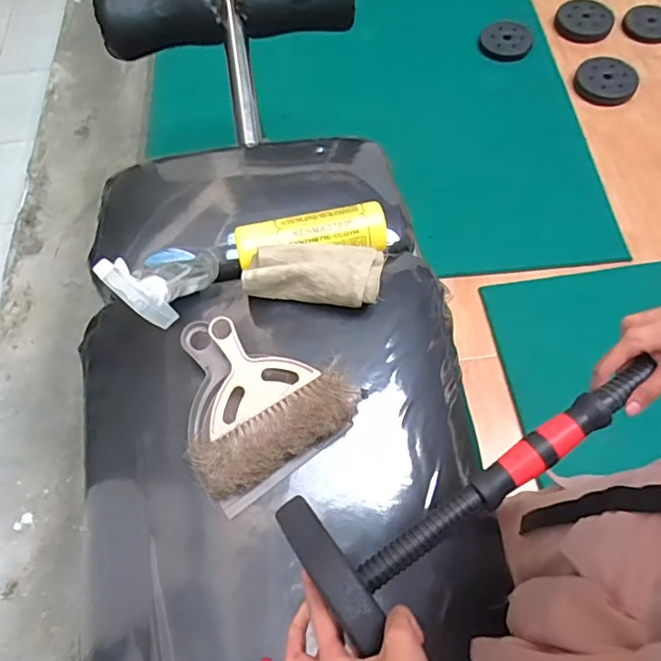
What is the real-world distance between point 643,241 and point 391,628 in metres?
1.514

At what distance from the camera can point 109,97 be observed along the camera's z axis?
1.691 metres

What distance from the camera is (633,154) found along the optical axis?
5.096ft

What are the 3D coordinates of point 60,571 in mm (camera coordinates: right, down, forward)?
(-540, 483, 1079)

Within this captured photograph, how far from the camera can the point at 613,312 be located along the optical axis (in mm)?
1353

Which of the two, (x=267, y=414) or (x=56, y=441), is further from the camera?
(x=56, y=441)

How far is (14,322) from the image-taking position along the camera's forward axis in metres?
1.363

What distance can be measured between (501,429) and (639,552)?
861 millimetres

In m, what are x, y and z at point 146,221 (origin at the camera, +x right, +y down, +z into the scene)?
(-0.266, -0.158, 0.780)

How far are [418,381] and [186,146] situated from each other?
100.9 cm

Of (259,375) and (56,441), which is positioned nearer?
(259,375)

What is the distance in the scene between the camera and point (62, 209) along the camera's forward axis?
154.0 cm

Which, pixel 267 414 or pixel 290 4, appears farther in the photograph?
pixel 290 4

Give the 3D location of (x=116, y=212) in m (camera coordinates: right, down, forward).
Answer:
(-0.306, -0.168, 0.771)

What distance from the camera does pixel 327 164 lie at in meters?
0.875

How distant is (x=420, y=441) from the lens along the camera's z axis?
23.17 inches

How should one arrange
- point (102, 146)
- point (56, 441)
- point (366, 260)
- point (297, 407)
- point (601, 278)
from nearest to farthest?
point (297, 407) < point (366, 260) < point (56, 441) < point (601, 278) < point (102, 146)

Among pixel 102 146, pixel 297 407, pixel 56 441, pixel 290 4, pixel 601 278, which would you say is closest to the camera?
pixel 297 407

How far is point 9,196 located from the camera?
1.879m

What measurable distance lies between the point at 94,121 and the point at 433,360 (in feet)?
4.868

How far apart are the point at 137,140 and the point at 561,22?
1425 millimetres

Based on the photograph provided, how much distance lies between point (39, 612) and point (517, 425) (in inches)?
42.22

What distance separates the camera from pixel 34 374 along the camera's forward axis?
4.212 feet
